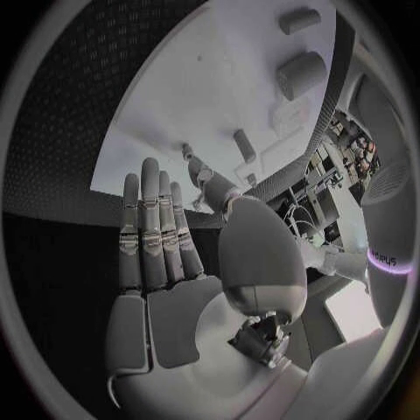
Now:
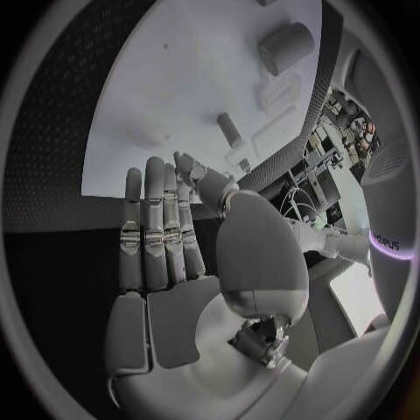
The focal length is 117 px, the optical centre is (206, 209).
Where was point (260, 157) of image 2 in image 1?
[265, 173]
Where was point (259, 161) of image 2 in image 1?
[264, 176]
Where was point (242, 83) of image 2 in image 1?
[259, 103]
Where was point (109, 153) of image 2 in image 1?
[125, 151]
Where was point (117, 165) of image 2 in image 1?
[131, 165]
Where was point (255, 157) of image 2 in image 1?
[262, 172]
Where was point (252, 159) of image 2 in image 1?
[258, 174]
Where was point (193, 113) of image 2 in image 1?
[212, 125]
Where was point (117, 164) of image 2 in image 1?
[131, 164]
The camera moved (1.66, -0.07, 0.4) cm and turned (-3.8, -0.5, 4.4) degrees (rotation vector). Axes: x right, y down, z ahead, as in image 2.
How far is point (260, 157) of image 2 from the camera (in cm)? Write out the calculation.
Same point in image 1: (265, 173)
Lens distortion: too large to triangulate
Estimated depth ≈ 30.8 cm
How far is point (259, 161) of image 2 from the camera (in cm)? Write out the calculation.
Same point in image 1: (264, 176)
Lens distortion: too large to triangulate
Estimated depth ≈ 32.8 cm
